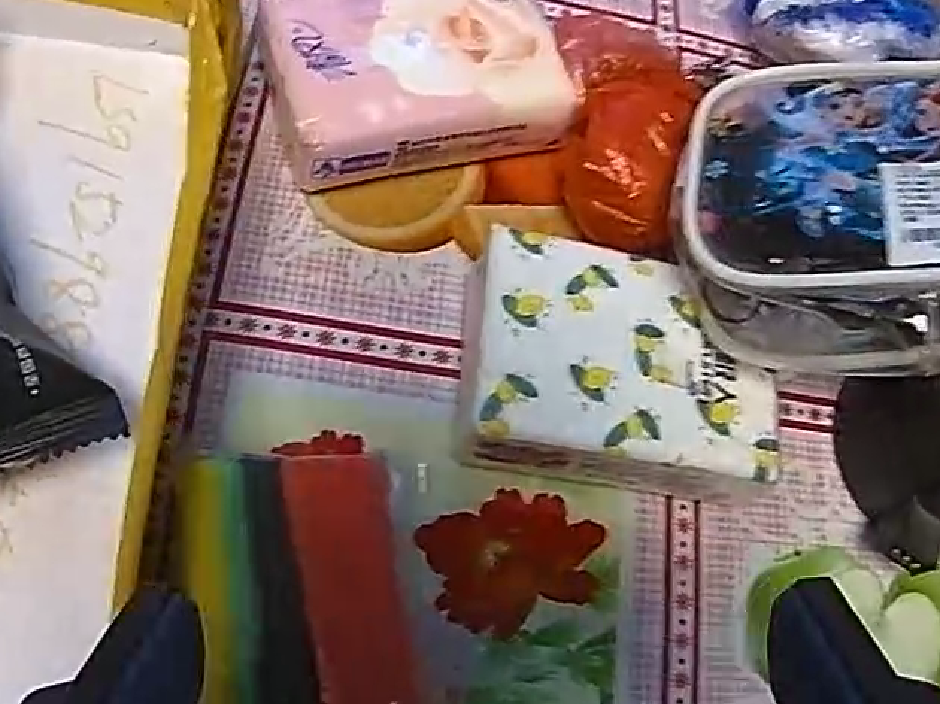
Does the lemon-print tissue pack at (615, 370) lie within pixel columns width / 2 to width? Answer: yes
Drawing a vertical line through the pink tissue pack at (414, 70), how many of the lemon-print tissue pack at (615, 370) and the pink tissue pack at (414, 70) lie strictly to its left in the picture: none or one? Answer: none
